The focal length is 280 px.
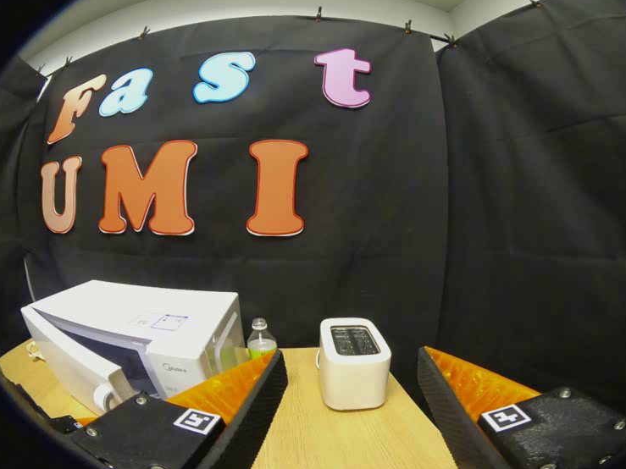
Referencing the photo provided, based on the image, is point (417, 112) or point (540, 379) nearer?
point (540, 379)

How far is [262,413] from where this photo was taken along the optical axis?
3.87 inches

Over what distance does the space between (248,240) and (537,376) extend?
0.934m

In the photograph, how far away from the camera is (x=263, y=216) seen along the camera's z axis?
775mm

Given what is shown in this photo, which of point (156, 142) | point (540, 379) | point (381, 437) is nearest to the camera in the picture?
point (381, 437)

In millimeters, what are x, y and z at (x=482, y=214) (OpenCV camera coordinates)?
(514, -70, 717)

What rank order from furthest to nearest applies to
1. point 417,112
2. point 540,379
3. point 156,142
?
point 417,112 → point 156,142 → point 540,379

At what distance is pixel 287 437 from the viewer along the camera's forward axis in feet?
1.141

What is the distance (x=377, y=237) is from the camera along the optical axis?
80.7 cm

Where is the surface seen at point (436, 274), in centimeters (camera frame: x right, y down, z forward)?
(40.2, 15.2, 82.0)

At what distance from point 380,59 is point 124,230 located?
1110 millimetres

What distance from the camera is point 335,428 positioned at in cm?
36.9

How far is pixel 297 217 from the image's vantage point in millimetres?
786

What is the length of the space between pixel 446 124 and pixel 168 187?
97.7 cm

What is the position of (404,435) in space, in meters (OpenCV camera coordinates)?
(0.139, 0.393, 0.326)

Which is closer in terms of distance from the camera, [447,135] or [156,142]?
[156,142]

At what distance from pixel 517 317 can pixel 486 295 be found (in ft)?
0.431

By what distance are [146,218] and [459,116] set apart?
3.671ft

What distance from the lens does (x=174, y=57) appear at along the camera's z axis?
0.681 m

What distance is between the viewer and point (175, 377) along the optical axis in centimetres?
27.9

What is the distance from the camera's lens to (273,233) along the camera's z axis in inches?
30.73

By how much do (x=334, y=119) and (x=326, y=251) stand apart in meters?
0.467
